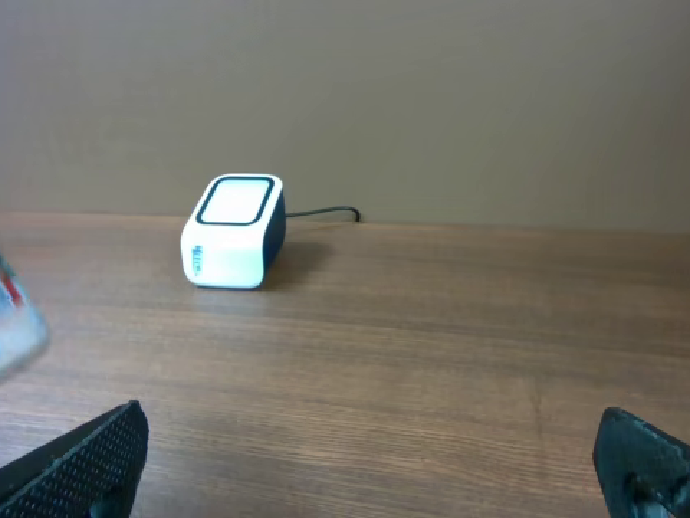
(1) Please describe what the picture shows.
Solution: The picture shows a white and dark blue box-shaped device with a black cable on a brown wooden surface against a plain wall, with dark gripper fingers at the lower corners and a blurry pale item at the left edge.
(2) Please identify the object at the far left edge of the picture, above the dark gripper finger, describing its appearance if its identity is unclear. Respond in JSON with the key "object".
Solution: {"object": "a blurry, pale item with a red mark, partly out of view"}
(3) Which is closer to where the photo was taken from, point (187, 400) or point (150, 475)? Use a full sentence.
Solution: Depth-wise, of point (187, 400) and point (150, 475), the nearer is point (150, 475).
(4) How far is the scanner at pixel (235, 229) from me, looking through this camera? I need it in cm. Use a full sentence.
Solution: The scanner at pixel (235, 229) lies at roughly 47.9 centimetres from the camera.
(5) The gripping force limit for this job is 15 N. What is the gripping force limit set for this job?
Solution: The gripping force limit for this job is 15 N.
